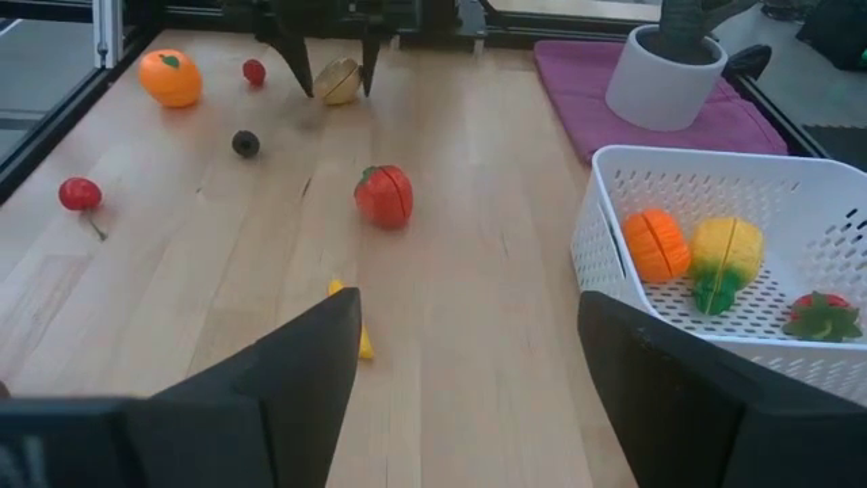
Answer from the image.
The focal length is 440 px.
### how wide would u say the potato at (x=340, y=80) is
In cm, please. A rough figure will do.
5 cm

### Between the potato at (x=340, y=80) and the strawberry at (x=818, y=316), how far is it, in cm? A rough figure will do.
44 cm

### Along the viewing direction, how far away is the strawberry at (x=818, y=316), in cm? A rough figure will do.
30 cm

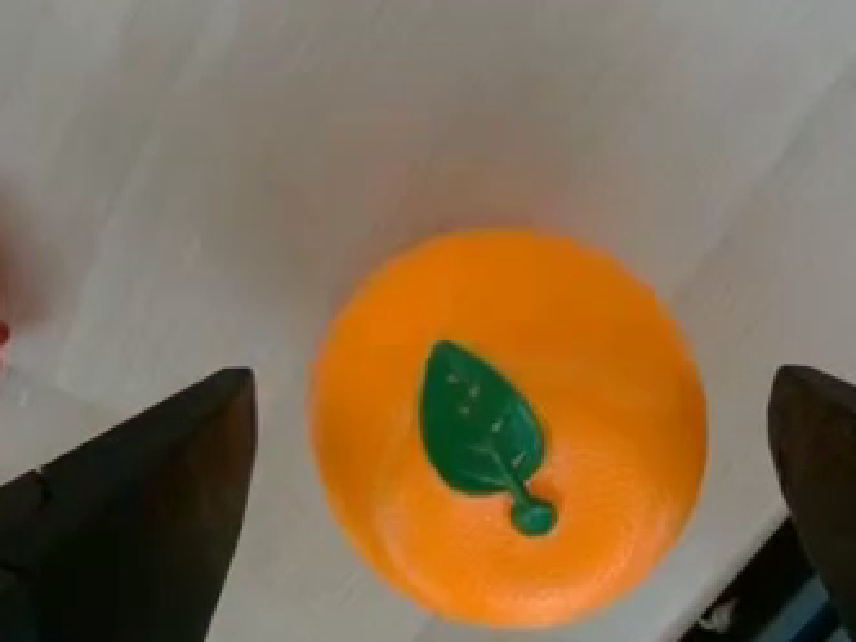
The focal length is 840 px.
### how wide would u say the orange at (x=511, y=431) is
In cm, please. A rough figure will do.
4 cm

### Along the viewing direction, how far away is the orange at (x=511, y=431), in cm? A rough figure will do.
8 cm

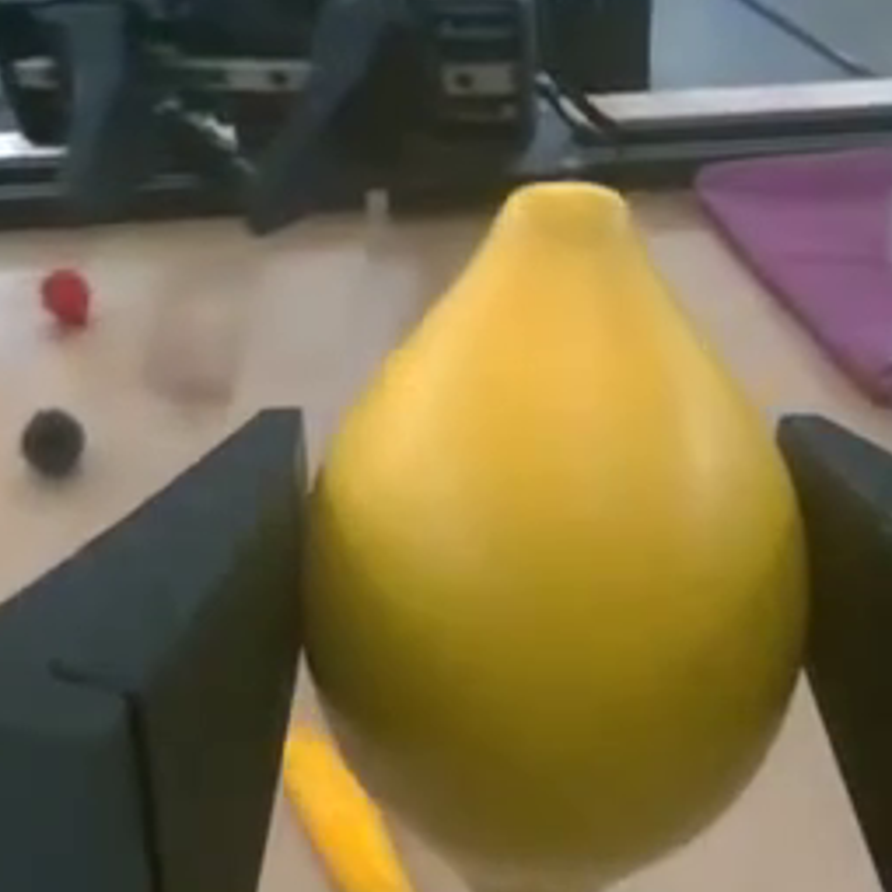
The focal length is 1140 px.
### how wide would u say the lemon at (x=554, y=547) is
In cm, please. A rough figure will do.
4 cm

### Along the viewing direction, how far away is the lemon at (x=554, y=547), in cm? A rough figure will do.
9 cm

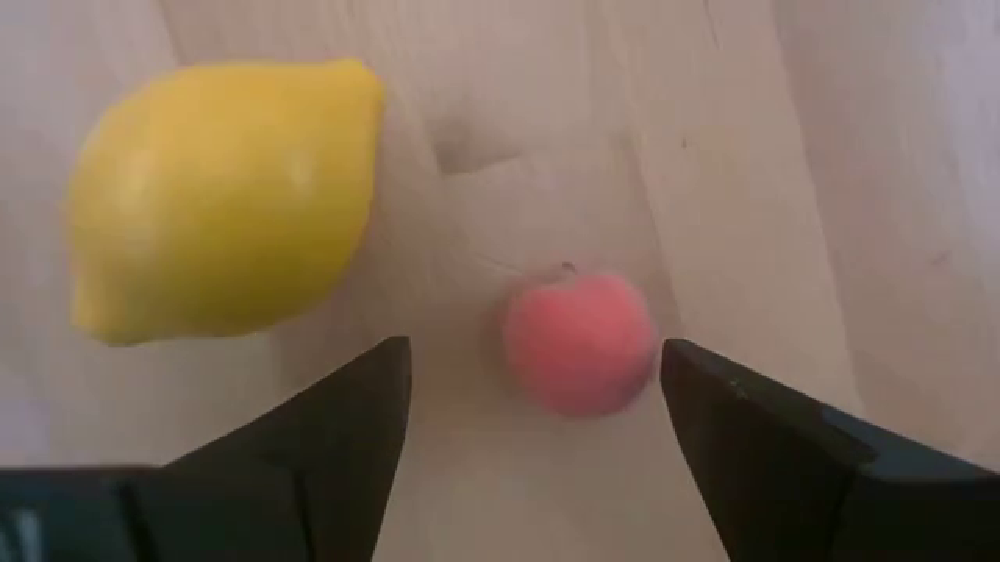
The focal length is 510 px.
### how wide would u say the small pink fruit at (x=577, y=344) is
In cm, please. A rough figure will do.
3 cm

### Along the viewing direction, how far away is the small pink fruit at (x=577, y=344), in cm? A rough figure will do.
11 cm

